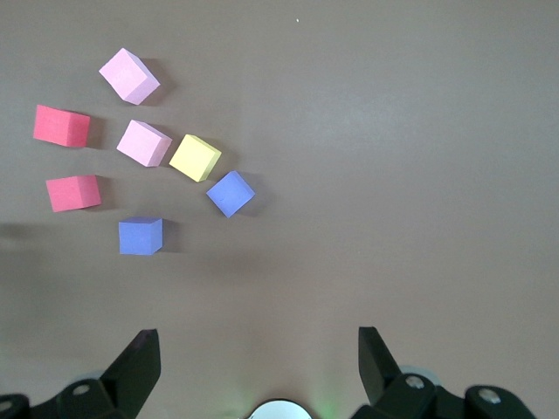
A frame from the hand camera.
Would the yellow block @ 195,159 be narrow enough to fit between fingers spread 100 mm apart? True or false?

true

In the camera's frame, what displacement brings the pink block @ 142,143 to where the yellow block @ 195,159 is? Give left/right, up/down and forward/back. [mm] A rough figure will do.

right 93, down 28, forward 1

